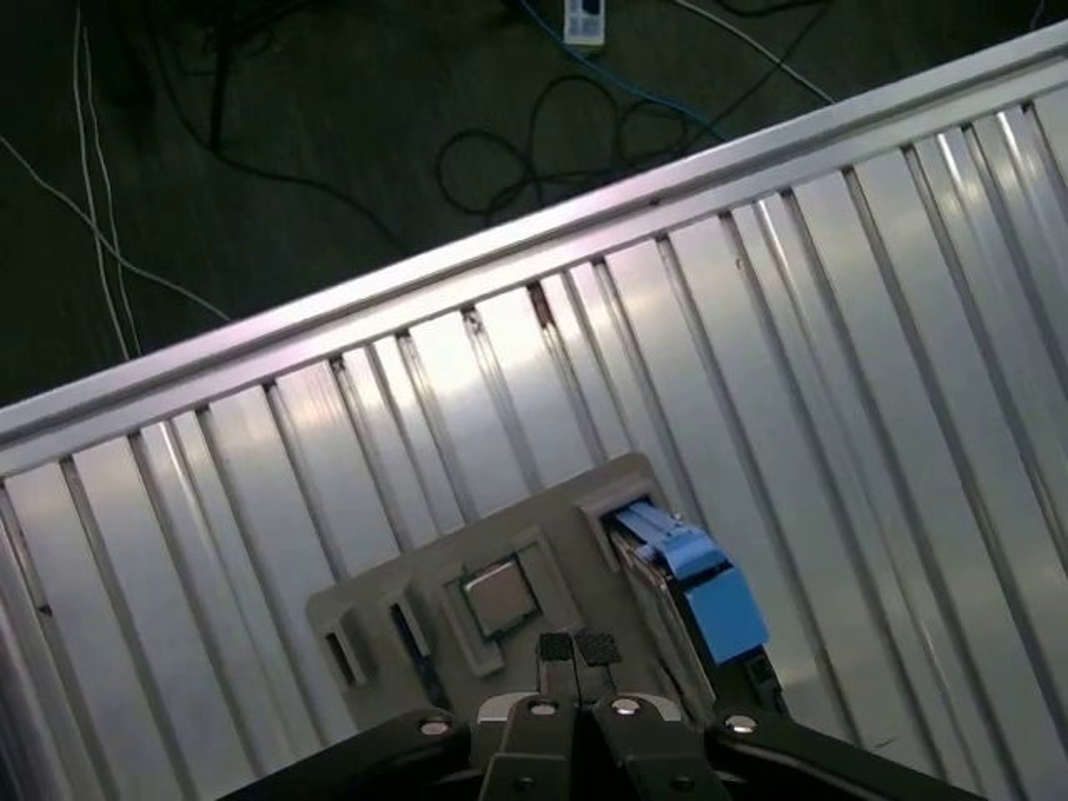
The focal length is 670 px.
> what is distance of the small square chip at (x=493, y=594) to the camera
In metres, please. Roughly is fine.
0.36 m
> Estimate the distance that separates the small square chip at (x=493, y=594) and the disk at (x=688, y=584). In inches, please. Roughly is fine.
6 in
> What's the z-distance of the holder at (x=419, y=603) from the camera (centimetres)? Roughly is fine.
36 cm
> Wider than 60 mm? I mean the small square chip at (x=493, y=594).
no
